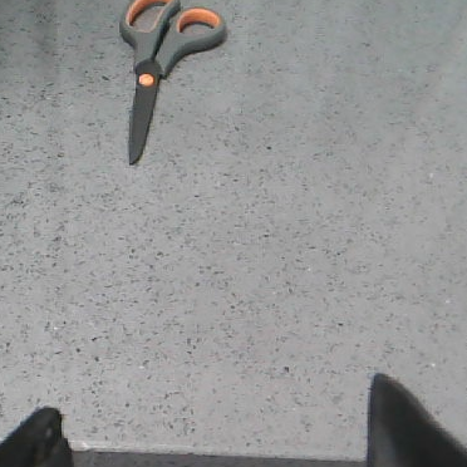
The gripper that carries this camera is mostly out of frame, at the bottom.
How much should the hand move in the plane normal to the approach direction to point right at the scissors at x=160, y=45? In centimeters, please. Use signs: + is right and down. [-4.4, -7.1]
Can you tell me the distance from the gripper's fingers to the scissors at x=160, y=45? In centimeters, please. 40.6
